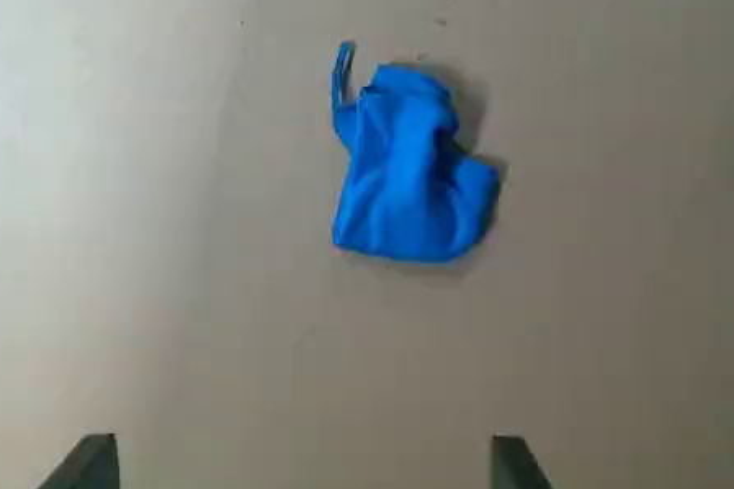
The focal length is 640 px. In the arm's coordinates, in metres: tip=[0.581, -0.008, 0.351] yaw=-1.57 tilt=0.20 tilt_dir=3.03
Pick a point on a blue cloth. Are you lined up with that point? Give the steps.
Blue cloth: pixel (416, 200)
Going straight down, the gripper lands at: (344, 151)
Error right in the image ≈ 0.053 m
Error up in the image ≈ -0.029 m
Image right, in the arm's axes = (cos(yaw), sin(yaw)) = (cos(-1.57), sin(-1.57)) = (0.001, -1.000)
Image up, in the arm's axes = (-sin(yaw), cos(yaw)) = (1.000, 0.001)
Move = error right · image right + error up · image up = 0.053 · (0.001, -1.000) + (-0.029) · (1.000, 0.001) = (-0.029, -0.053) m
Goal = tip + move = (0.581, -0.008) + (-0.029, -0.053) = (0.552, -0.061) m
Length of the move = √((-0.029)² + (-0.053)²) = 0.060 m
Lined up (within 0.02 m)? 0.060 ≥ 0.02, so no
